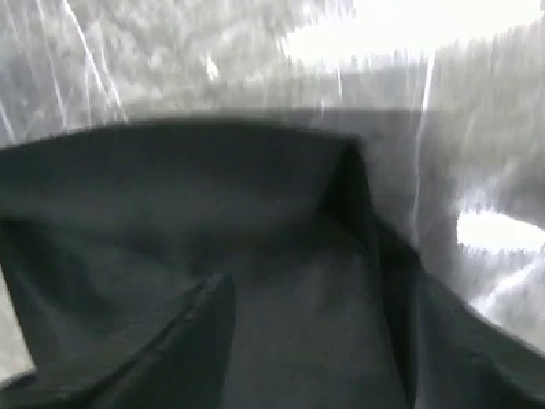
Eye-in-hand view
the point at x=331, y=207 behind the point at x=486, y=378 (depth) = 4.2 inches
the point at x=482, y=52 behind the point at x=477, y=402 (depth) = 2.8 inches
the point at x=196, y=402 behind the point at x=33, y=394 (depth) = 1.8 inches
